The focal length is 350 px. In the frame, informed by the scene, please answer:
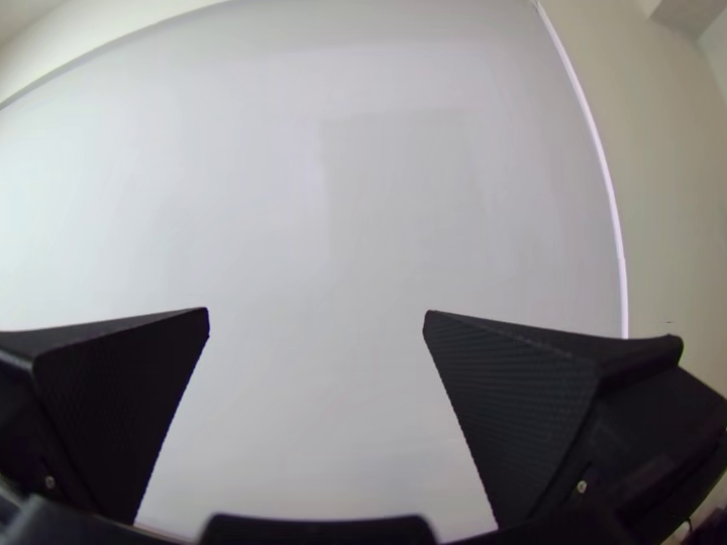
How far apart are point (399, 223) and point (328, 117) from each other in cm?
22.9

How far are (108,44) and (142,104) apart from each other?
1.035 feet

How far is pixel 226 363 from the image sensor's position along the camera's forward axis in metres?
0.556

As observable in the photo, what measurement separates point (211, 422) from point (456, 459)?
44.5cm

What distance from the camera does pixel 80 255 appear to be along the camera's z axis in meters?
0.565

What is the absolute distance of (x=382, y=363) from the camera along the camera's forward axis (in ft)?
1.839

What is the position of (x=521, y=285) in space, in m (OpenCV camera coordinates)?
(0.278, 0.028, 0.566)

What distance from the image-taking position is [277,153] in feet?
1.876

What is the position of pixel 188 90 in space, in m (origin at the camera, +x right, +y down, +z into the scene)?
(-0.359, -0.376, 0.582)

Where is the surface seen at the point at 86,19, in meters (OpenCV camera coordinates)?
(-0.852, -0.779, 0.596)

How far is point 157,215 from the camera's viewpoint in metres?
0.568

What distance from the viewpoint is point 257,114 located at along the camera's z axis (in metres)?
0.576

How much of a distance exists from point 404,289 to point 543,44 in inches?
24.81

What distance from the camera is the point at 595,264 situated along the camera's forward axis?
56.9cm

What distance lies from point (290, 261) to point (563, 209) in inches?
20.15

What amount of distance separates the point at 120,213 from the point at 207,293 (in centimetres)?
26.5

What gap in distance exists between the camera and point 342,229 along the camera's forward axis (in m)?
0.566

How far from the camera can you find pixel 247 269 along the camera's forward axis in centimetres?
56.3
